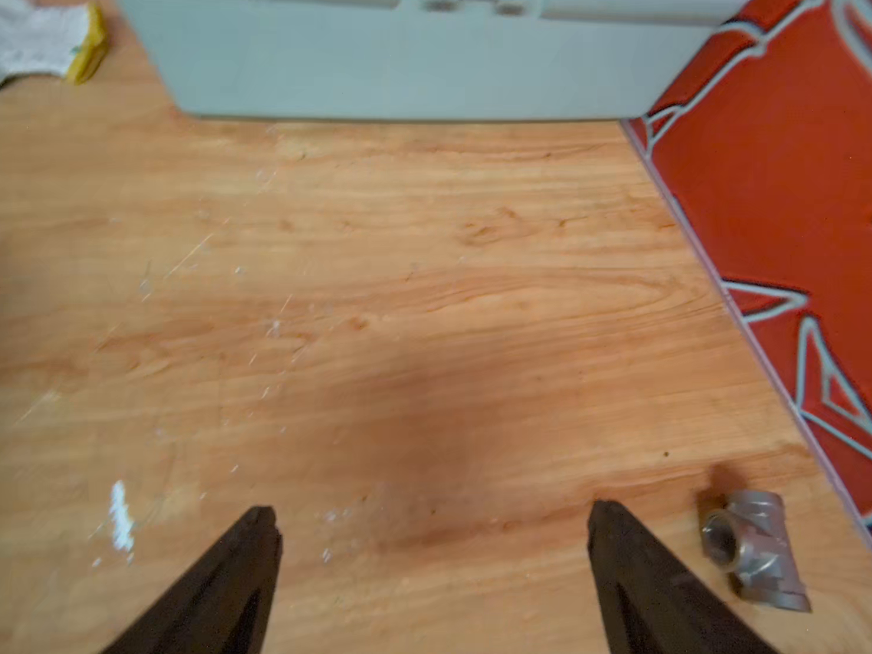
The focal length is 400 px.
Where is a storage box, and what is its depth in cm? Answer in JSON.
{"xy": [299, 36], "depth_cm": 24.5}
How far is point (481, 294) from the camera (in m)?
0.262
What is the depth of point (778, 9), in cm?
29.1
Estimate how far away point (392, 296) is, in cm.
25.1
